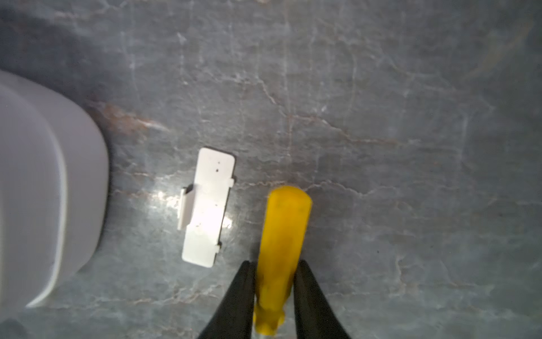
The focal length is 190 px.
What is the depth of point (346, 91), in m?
0.080
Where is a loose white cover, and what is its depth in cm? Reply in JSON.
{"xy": [206, 205], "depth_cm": 9.3}
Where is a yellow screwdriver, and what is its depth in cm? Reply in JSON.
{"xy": [282, 243], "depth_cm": 8.0}
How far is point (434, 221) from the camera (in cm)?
9.0
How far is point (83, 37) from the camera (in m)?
0.082
